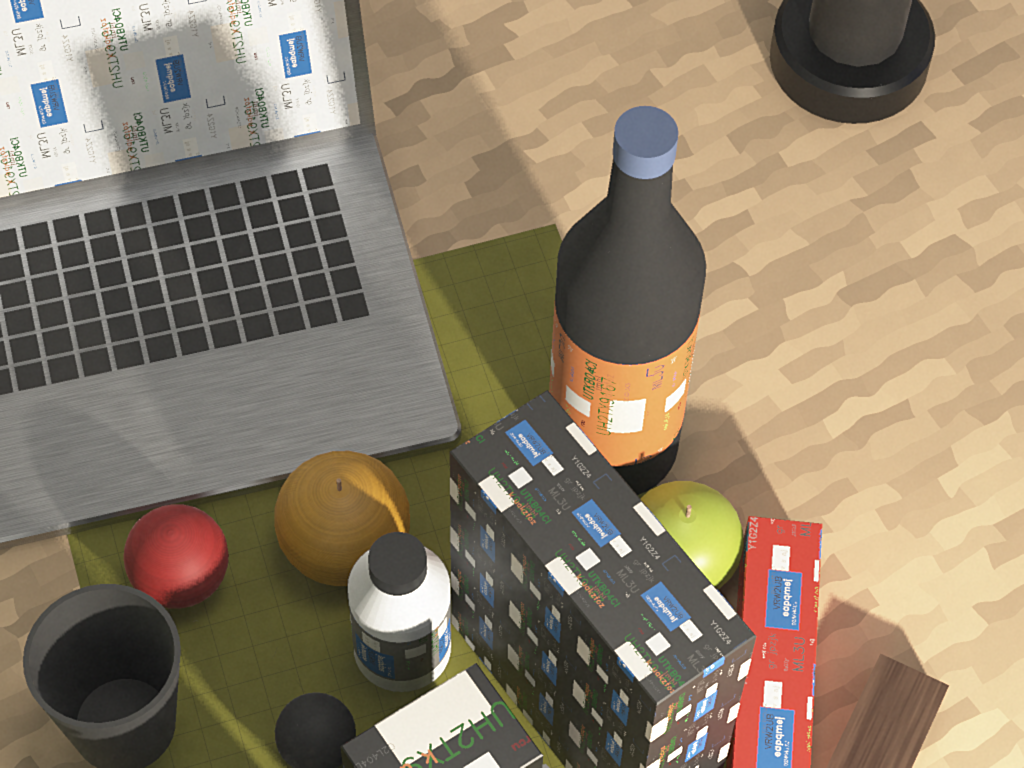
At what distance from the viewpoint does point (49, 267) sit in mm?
1438

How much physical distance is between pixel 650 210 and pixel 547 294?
0.930 feet

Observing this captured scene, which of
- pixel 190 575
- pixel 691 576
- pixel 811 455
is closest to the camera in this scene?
pixel 691 576

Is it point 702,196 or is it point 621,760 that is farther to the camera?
point 702,196

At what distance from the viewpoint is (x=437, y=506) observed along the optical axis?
1.378 m

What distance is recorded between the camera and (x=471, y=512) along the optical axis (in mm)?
1194

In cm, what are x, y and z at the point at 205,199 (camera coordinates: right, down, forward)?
(-18.4, -11.1, 146.4)

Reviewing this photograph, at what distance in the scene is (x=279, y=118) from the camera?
146.7cm

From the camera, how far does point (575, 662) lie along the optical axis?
46.45 inches

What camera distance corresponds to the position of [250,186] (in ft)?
4.821

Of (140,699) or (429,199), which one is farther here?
(429,199)

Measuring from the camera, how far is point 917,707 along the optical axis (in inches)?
51.04

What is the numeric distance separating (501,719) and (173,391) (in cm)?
31.1

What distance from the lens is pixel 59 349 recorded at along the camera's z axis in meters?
1.410

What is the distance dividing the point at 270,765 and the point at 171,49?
1.377 ft

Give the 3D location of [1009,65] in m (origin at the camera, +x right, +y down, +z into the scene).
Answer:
(0.314, -0.201, 1.541)

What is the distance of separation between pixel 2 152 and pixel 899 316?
0.538 meters
